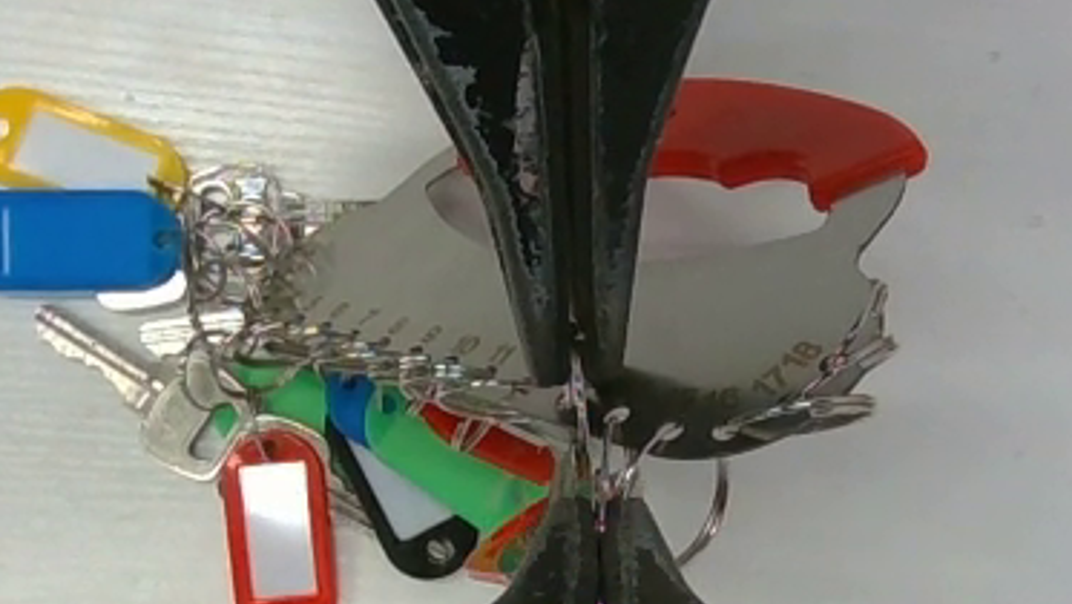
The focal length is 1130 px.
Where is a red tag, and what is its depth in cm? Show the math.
Position in the image: (277, 490)
Edges: (230, 545), (332, 532)
Apparent size = sqrt((332 - 230)^2 + (545 - 532)^2) = 103 px
Physical size: about 2.3 cm
Distance from the camera = focal length * physical size / apparent size = 1130 * 2.3 / 103 = 25.2 cm
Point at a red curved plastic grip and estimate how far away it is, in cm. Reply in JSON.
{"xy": [737, 130], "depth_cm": 19.4}
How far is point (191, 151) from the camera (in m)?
0.25
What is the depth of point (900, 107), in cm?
27.8
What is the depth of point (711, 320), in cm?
16.2
